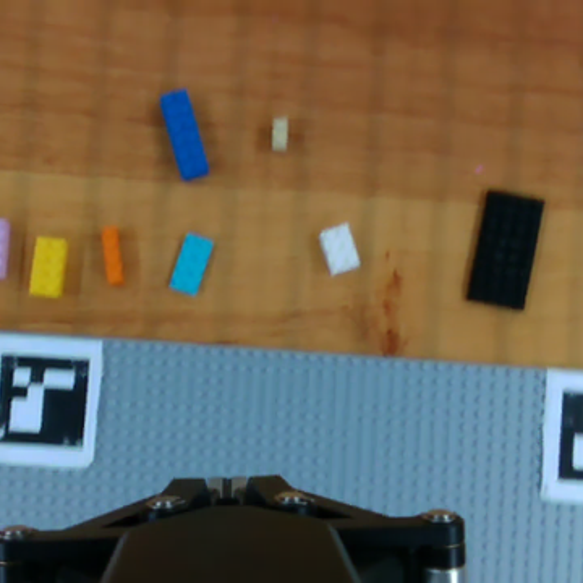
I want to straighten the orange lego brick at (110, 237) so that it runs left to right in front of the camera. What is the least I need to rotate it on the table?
Roughly 82 deg

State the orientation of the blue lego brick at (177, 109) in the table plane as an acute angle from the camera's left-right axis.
Roughly 73 deg

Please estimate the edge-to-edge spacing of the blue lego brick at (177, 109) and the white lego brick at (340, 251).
Roughly 3 in

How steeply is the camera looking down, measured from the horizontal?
Roughly 85 deg

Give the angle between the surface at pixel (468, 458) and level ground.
Roughly 2 deg

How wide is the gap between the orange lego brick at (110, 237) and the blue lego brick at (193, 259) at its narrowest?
Roughly 1 in

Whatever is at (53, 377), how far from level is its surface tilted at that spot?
Roughly 1 deg

